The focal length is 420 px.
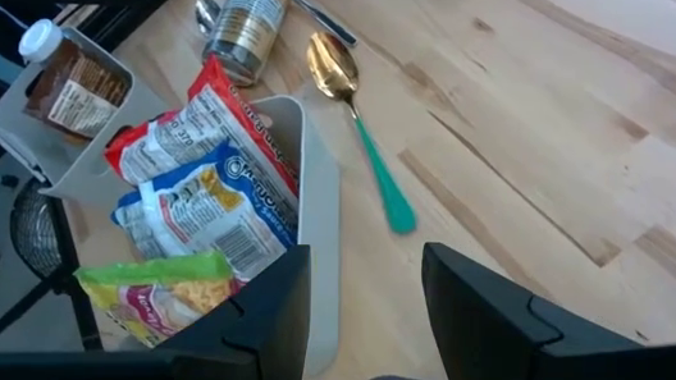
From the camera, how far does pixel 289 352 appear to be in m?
0.08

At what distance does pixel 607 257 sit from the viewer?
257mm

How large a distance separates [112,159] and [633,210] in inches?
14.08

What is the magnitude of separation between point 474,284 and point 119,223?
273 mm

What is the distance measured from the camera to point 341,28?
412 mm

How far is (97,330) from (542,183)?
407 mm

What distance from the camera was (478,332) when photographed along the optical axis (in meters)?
0.08

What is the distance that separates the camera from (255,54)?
402 mm

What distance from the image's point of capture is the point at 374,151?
0.35 m

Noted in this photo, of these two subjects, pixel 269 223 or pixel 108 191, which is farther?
pixel 108 191

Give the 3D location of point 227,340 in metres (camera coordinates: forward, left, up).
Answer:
(0.061, 0.016, -0.022)

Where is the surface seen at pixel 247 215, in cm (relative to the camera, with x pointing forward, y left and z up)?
(28.0, 6.0, -1.7)

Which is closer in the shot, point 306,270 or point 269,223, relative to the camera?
point 306,270

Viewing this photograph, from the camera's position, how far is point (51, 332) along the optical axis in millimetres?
1559

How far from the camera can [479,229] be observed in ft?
0.96

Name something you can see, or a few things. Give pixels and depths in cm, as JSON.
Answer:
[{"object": "green handle", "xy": [357, 114], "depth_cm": 36.8}, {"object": "brown bottle", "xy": [63, 83], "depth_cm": 36.4}, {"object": "white bin", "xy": [311, 224], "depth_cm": 27.3}]

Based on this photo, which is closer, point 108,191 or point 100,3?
point 108,191

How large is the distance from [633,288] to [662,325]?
0.077 feet
